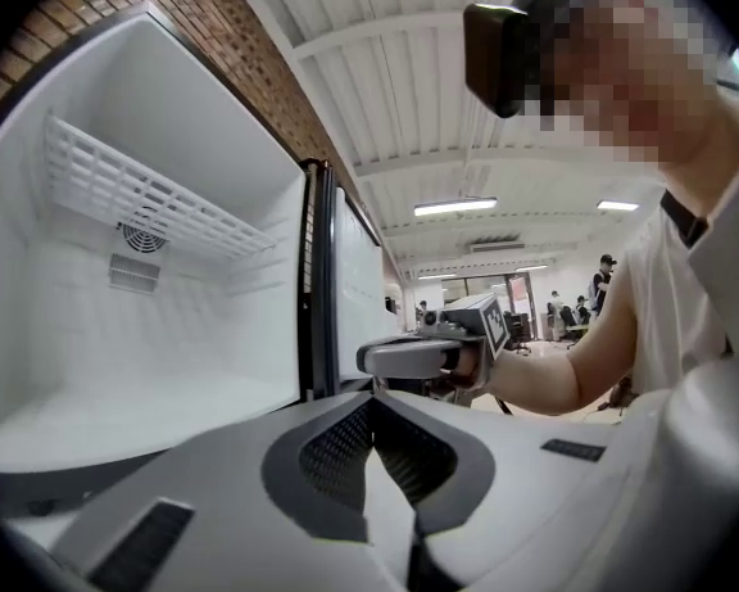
From the camera's point of view, is the spot at column 490, row 306 more than 0.1 metres away?
Yes
From the camera's point of view, is the spot at column 356, row 405 more than 0.2 metres away?
No
From the camera's point of view, is the spot at column 357, row 410 more than 0.13 metres away?
No
From the camera's point of view, is the spot at column 427, row 342 more than 0.1 metres away?
Yes
From the camera's point of view, is the spot at column 408, row 461 more than 0.053 metres away?
Yes
From the camera's point of view, is the spot at column 191, row 320 more than 0.5 metres away?
No
